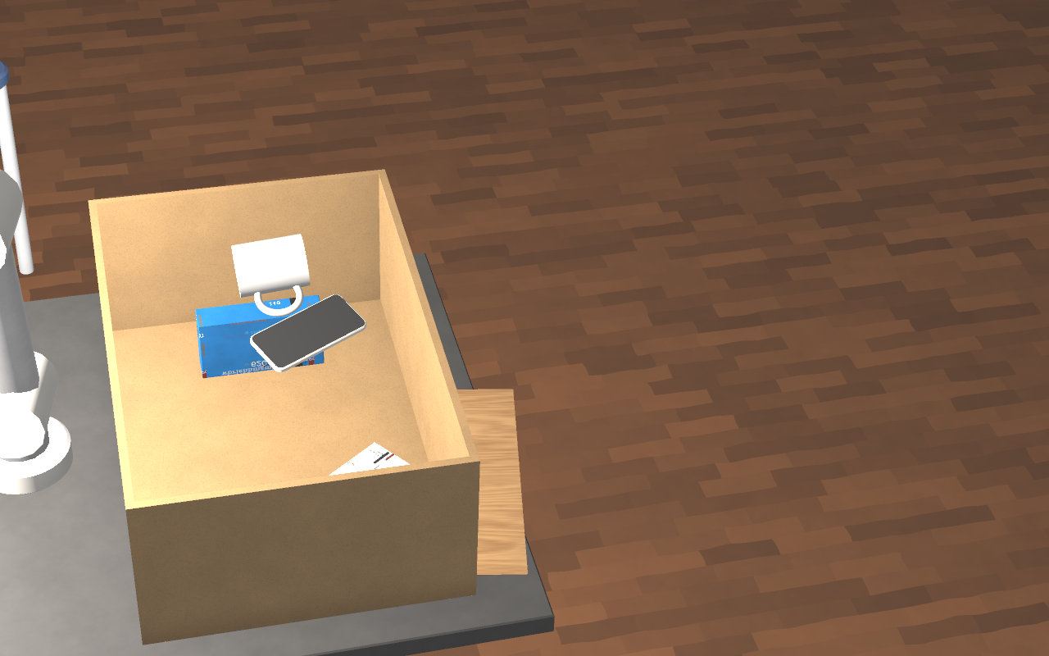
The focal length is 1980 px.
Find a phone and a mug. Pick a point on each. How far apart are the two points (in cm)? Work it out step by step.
Phone: at (307, 333), depth ≈ 262.4 cm
Mug: at (272, 270), depth ≈ 263.3 cm
Gap across the image ≈ 9.7 cm
Depth gap = 263.3 − 262.4 = 0.9 cm
Total distance = √(gap across the image² + depth gap²) = √(9.7² + 0.9²) = 9.7 cm
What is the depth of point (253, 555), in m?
2.270
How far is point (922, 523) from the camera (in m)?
3.479
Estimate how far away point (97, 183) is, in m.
4.195
